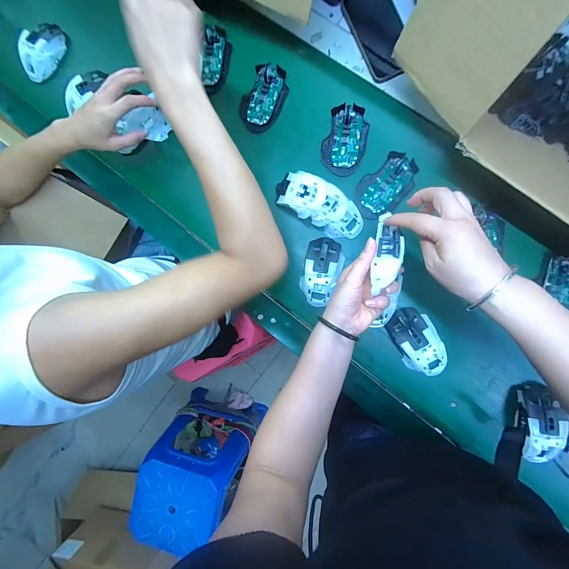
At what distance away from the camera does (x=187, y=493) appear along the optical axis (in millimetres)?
892

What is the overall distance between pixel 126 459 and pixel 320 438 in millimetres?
1513

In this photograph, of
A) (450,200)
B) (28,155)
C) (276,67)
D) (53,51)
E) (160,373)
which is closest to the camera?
(450,200)

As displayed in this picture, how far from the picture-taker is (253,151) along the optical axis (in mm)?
536

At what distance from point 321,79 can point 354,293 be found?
0.407m

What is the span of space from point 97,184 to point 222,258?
0.404m

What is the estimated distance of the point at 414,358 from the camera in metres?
0.446

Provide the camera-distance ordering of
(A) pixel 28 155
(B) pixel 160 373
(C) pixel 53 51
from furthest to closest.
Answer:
(B) pixel 160 373, (C) pixel 53 51, (A) pixel 28 155

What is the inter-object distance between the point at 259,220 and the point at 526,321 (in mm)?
294

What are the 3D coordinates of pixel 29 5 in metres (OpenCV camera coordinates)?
(-0.507, -0.557, 0.563)

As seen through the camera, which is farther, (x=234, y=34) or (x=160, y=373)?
(x=160, y=373)

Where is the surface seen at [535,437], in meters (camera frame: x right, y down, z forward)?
(0.369, 0.225, 0.415)

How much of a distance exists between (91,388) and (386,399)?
431 millimetres

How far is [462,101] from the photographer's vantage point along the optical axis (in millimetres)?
333

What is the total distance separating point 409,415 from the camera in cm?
46.3

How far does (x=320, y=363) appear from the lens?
35.0 centimetres

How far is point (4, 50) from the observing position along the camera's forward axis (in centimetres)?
61.6

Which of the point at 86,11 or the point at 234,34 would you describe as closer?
the point at 234,34

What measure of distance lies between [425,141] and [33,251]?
631 millimetres

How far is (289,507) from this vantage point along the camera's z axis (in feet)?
0.913

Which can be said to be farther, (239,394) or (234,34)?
(239,394)

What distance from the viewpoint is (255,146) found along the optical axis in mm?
532

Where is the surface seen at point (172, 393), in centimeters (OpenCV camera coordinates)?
(-55.6, 53.9, 139.9)
